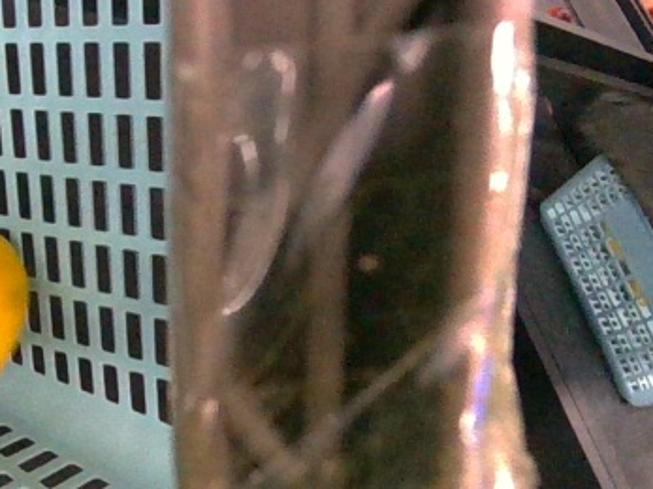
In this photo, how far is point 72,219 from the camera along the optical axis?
0.31 meters

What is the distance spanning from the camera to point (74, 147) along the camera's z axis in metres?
0.30

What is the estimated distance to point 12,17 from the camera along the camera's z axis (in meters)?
0.30

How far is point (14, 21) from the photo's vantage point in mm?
299

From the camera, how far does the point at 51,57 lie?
294 mm
